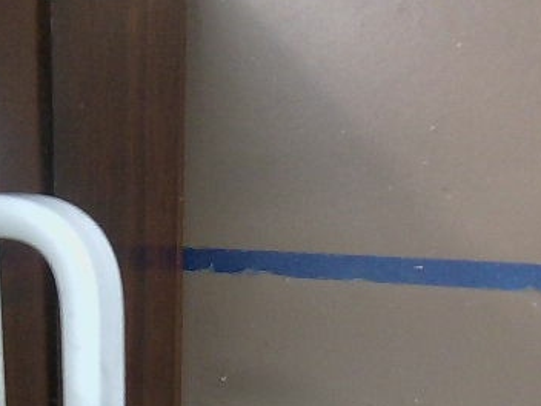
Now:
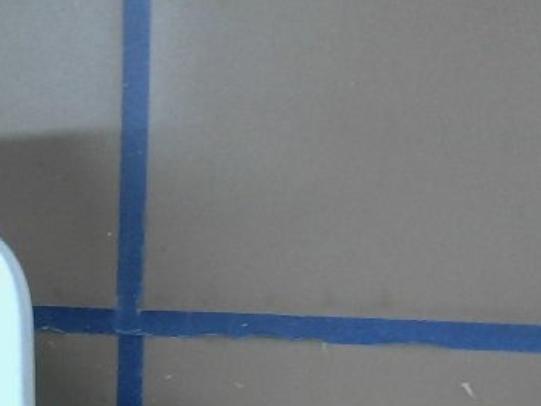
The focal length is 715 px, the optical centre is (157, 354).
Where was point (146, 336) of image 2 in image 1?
out of view
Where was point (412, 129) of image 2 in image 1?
out of view
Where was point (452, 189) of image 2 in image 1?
out of view
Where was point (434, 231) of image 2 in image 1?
out of view
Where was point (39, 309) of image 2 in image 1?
[523, 267]
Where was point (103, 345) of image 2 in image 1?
out of view
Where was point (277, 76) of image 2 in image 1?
out of view
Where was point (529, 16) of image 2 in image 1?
out of view
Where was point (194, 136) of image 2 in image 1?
out of view
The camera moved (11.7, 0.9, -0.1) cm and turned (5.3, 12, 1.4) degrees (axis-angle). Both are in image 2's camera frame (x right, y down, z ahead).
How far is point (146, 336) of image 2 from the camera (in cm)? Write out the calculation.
Match in image 1: out of view, so can't triangulate
Estimated depth: about 26.7 cm
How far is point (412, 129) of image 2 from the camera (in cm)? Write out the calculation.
Match in image 1: out of view, so can't triangulate
Estimated depth: about 24.6 cm
